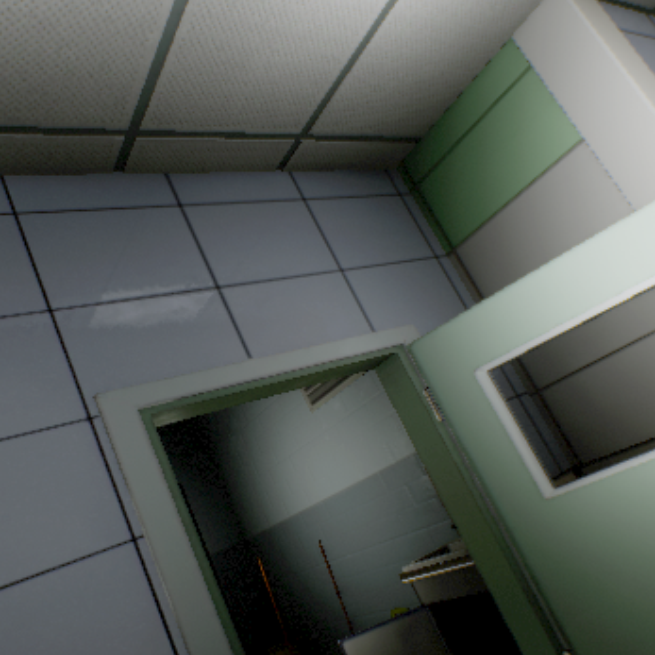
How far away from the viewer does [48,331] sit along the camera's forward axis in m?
2.27

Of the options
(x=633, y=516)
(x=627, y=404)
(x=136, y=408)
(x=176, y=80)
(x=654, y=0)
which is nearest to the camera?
(x=136, y=408)

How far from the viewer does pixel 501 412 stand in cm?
301

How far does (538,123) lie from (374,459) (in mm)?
2495

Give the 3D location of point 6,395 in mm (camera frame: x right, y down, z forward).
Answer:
(-1180, 250, 2046)

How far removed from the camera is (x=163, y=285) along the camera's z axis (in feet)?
8.84

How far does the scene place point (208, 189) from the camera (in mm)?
3176

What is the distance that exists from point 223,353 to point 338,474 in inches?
104

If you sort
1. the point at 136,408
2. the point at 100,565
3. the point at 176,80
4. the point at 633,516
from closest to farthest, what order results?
the point at 100,565 < the point at 136,408 < the point at 176,80 < the point at 633,516

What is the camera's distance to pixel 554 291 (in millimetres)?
2980

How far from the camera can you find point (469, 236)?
3.91 meters

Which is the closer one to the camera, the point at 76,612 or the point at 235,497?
the point at 76,612

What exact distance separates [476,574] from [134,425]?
7.07 feet

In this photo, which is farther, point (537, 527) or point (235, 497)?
point (235, 497)

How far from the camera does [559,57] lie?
11.1 ft

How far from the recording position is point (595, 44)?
3257 mm

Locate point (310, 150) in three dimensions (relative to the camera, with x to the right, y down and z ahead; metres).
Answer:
(-0.13, -0.98, 3.53)

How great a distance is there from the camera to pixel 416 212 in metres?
4.10

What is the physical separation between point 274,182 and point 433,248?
1.12 metres

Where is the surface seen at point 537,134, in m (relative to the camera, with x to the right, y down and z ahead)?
(1.07, -1.00, 3.54)

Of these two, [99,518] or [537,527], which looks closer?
[99,518]

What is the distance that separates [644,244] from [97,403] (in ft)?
7.80

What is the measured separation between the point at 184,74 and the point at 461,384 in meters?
1.92
